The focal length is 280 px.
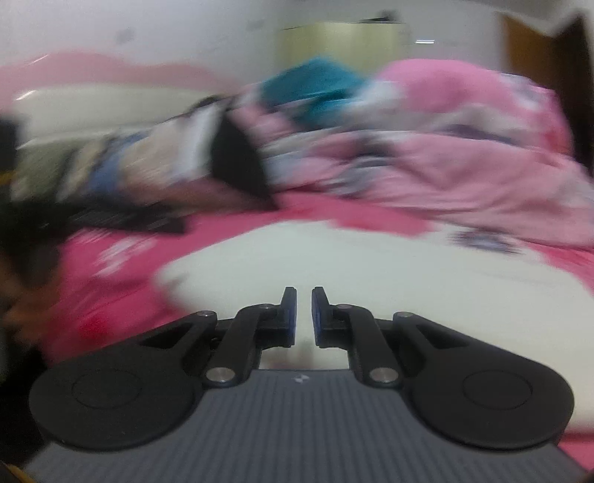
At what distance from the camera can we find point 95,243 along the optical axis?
1.172 feet

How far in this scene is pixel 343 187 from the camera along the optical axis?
692 mm

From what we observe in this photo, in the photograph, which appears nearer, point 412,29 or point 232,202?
point 232,202

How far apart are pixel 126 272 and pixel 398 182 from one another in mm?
578

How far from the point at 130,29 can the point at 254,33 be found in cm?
117.7

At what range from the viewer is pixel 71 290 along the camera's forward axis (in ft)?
0.801

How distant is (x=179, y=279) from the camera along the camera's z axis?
0.236m

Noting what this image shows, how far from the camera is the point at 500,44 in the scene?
5.341ft

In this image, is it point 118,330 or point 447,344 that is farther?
point 118,330

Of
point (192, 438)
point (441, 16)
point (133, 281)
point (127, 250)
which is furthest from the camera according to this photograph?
point (441, 16)

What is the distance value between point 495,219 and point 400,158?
279 millimetres

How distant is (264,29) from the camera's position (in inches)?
74.15

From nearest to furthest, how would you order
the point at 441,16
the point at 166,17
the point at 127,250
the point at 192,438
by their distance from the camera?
1. the point at 192,438
2. the point at 127,250
3. the point at 166,17
4. the point at 441,16

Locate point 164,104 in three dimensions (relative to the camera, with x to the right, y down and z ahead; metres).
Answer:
(-0.691, -0.639, 1.173)

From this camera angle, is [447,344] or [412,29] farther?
[412,29]

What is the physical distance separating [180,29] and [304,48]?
1241 mm

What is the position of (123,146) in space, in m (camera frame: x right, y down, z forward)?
(-0.431, -0.205, 0.546)

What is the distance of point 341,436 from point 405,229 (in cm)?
49.5

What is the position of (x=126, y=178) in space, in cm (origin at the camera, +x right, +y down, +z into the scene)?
(-37.4, -11.2, 50.1)

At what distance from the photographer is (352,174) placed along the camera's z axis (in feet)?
2.263

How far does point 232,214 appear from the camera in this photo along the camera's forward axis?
564 millimetres

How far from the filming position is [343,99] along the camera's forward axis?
2.574 feet

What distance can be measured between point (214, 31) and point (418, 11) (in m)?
1.965
